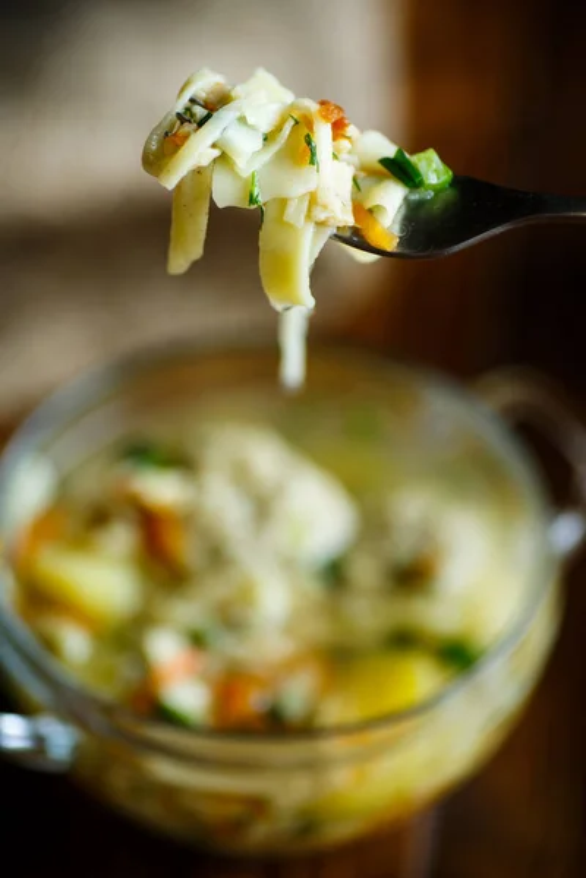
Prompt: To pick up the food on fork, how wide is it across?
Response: 6 cm

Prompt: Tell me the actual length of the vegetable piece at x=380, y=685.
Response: 3 cm

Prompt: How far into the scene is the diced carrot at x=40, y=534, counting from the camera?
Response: 48 cm

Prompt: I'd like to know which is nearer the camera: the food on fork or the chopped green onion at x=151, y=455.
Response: the food on fork

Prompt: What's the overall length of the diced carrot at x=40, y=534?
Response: 2 cm

